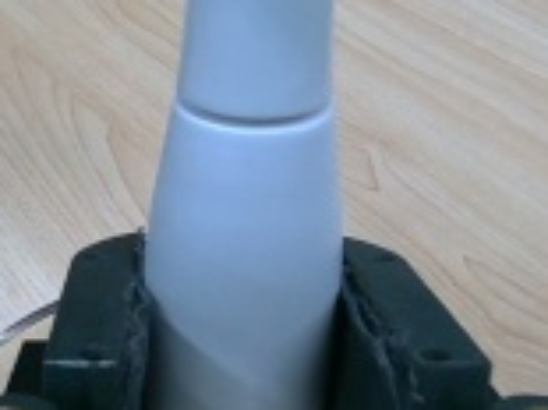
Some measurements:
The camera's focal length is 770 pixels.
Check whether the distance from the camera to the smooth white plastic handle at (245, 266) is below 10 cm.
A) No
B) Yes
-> B
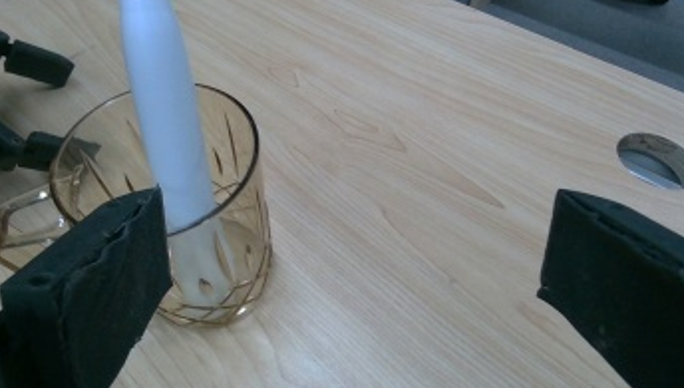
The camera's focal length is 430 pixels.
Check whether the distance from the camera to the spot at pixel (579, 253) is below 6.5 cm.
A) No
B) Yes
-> A
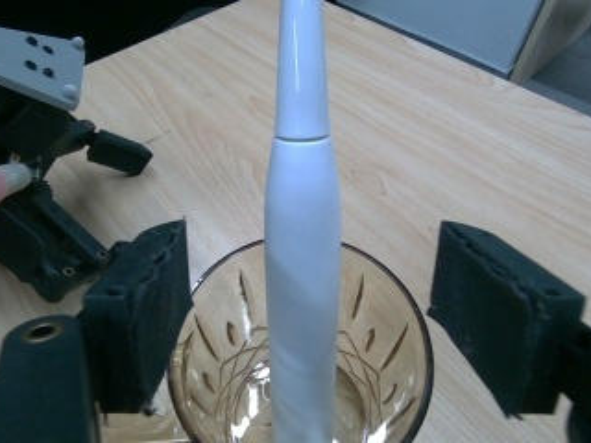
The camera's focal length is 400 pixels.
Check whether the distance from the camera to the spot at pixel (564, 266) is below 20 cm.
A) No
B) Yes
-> A
